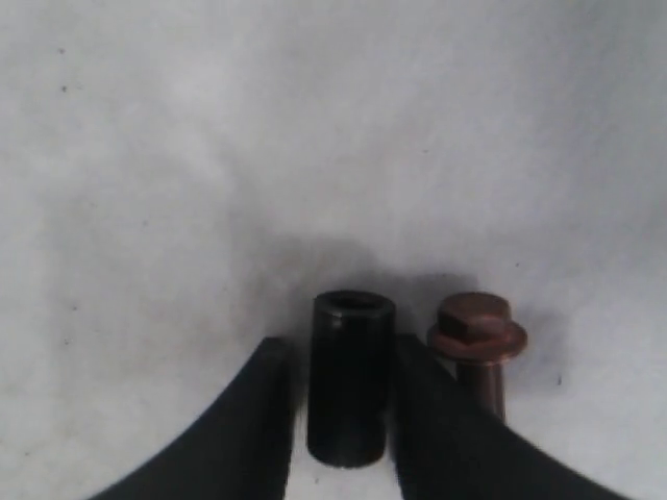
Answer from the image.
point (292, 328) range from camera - 11.9 cm
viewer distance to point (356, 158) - 11.3 cm
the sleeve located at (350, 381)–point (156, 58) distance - 7.8 cm
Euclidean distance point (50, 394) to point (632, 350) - 13.5 cm
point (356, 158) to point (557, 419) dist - 7.8 cm
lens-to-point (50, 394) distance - 12.1 cm
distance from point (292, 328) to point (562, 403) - 6.6 cm
